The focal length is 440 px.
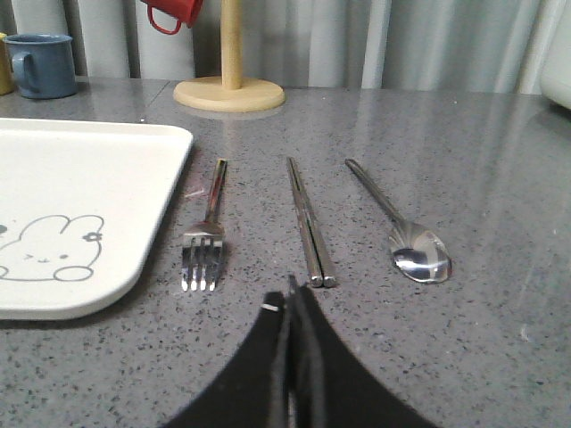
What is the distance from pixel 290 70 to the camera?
27.48 inches

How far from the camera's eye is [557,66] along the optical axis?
0.58 metres

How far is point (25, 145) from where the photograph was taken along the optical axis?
1.332ft

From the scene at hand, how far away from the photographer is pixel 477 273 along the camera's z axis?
26.7 cm

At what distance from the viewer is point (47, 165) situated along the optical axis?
1.217ft

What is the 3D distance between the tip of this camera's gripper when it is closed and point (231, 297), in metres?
0.13

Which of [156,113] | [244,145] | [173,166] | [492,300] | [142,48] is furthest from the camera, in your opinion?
[142,48]

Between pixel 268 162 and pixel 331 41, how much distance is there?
33.7 centimetres

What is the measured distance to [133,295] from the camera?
234 millimetres

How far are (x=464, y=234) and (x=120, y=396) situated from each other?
0.24 meters

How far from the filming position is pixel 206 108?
541 mm

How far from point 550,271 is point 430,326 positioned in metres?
0.10

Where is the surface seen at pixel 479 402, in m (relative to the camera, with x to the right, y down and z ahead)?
(0.082, 0.083, 0.185)

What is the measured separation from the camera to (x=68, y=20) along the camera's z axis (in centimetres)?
65.6

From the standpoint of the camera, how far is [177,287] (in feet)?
0.79

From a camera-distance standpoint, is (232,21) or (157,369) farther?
(232,21)

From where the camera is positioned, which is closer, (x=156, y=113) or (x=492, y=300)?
(x=492, y=300)

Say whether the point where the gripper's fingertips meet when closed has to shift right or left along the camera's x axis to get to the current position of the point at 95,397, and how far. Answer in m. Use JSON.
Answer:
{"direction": "left", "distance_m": 0.078}

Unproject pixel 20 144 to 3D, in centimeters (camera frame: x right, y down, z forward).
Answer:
(-24.3, -5.5, 41.0)

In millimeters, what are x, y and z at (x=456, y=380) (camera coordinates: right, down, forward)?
(76, 78, 195)

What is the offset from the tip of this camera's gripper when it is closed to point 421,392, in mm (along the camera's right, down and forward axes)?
(56, 48, 71)

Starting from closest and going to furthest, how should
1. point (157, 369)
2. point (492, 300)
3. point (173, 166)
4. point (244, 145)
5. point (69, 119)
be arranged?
point (157, 369)
point (492, 300)
point (173, 166)
point (244, 145)
point (69, 119)

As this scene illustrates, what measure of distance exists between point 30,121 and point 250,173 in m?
0.23

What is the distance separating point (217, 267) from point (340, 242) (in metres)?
0.09

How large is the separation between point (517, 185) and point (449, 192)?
0.225 feet

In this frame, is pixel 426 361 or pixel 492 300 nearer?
pixel 426 361

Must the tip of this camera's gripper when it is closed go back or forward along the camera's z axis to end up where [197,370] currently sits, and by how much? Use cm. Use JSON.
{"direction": "forward", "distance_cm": 7.7}
